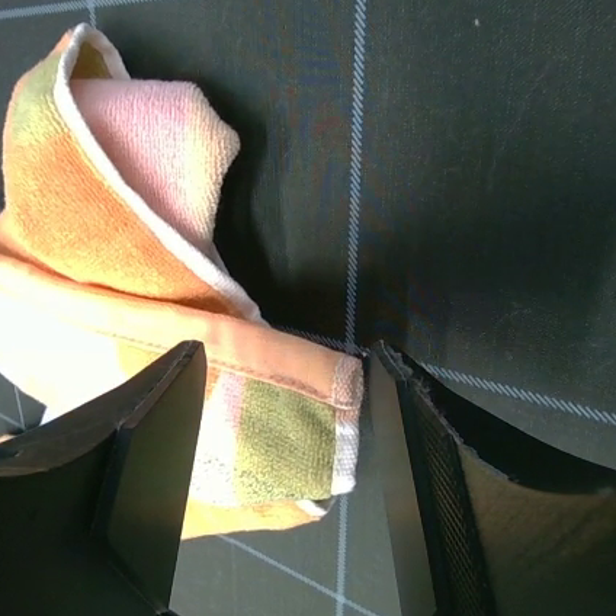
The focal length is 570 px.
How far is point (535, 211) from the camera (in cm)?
13.9
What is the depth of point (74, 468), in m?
0.07
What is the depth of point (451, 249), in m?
0.15
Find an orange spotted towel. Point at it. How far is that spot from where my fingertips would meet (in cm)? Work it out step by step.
Where the fingertips would meet: pixel (285, 358), depth ~ 14.9 cm
Orange spotted towel: pixel (98, 269), depth ~ 18.1 cm
Forward = object depth - fingertip depth = 18.1 - 14.9 = 3.2 cm
Right of the fingertips ~ -6.0 cm
Down from the fingertips ~ -2.5 cm
Straight-line distance = sqrt(forward**2 + right**2 + down**2) = sqrt(3.2**2 + (-6.0)**2 + (-2.5)**2) = 7.2 cm
